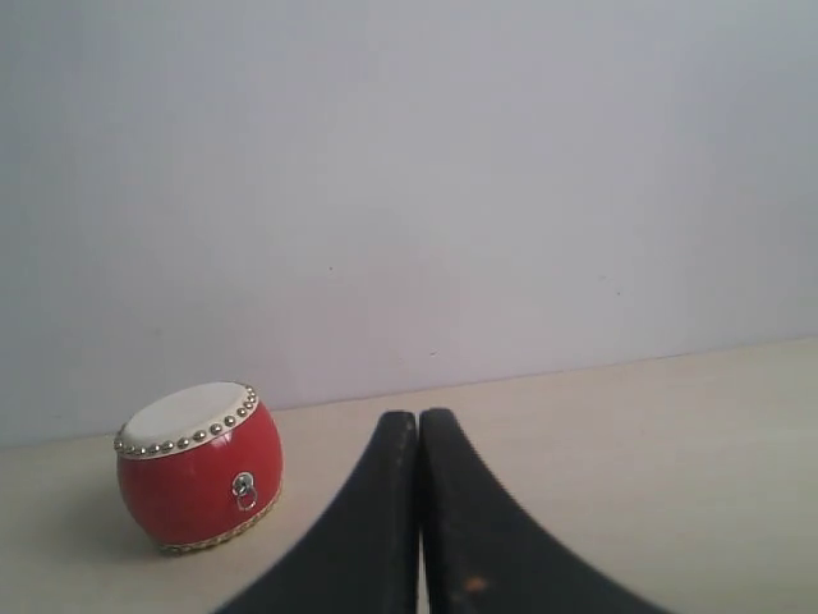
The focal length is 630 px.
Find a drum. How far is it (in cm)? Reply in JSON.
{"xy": [200, 459], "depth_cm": 50.1}
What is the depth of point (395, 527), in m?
0.078
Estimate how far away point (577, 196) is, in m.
0.632
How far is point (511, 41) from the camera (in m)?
0.592
